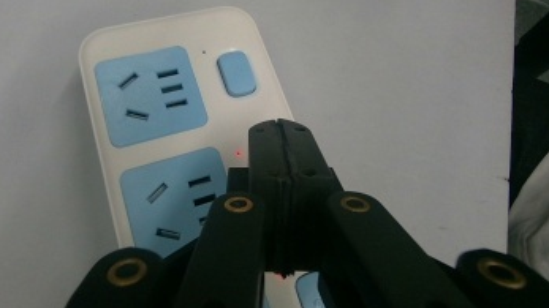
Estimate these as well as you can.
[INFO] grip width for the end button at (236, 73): 1.2cm
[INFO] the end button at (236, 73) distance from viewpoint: 13.2cm
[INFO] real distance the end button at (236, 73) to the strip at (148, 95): 3.4cm
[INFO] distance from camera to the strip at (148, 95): 12.4cm
